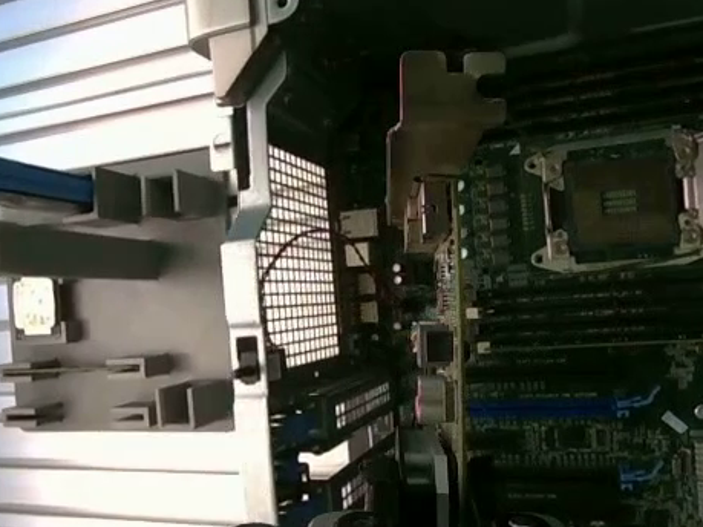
- The CPU socket near (619, 199) further away than the surface at (161, 526)? Write 1 for yes and 0 for no.
- 0
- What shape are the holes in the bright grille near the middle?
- The holes in the grille are small and roughly square.
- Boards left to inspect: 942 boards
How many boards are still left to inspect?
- 942 boards
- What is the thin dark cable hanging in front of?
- The bright metal grille
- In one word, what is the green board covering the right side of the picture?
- Motherboard
